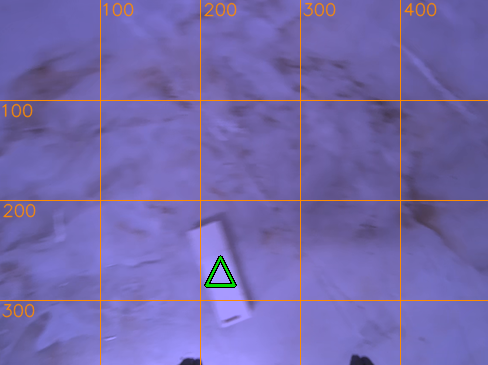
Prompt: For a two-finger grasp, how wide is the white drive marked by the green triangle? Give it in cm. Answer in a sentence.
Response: The true width of the white drive marked by the green triangle is 2.1 cm.

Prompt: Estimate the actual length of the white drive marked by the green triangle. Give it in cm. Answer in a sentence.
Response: The longest side of the white drive marked by the green triangle is approximately 5.7 cm.

